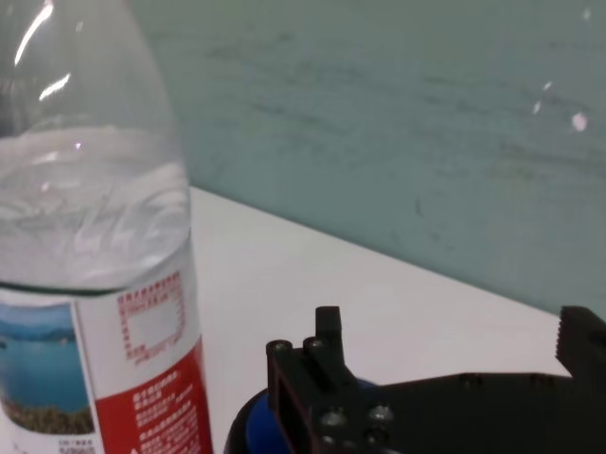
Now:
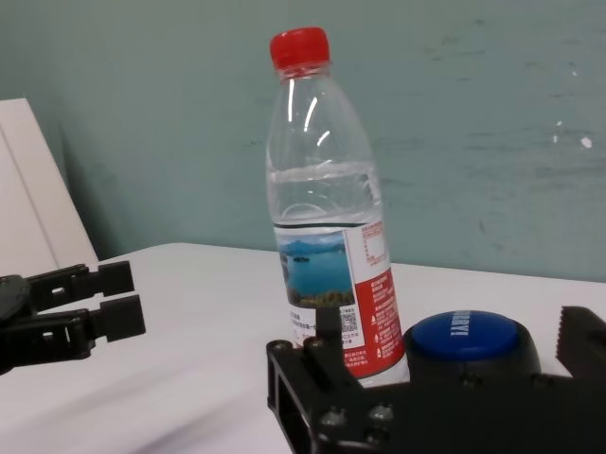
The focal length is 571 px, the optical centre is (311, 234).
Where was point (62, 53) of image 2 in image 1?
out of view
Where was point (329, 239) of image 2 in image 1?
[41, 318]
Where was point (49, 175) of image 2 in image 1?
out of view
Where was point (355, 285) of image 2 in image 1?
[96, 401]
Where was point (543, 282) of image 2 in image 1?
[485, 298]
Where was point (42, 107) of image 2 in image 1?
out of view
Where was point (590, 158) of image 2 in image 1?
[580, 145]
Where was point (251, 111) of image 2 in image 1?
out of view
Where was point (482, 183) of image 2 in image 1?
[430, 151]
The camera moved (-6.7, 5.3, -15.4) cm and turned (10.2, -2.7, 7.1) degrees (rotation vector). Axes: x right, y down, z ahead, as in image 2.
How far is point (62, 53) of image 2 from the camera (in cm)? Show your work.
In image 1: out of view, so can't triangulate
Depth ≈ 115.9 cm
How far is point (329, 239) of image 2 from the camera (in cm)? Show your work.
In image 1: (41, 318)
Lens distortion: small
Without the rotation = (41, 318) rotated by (-10.2, 2.7, -7.1) degrees = (80, 455)
Disparity in x = 80 − 329 = -249 px
Pixels from centre = 80 − 311 = -231 px
Depth = (focal length × move right − pixels from centre × move ahead) ÷ disparity = (571 × (-6.7) − (-231) × (-15.4)) ÷ (-249) = (-3825.7 − 3557.4) ÷ (-249) = -7383.1 ÷ (-249) = 29.7 cm
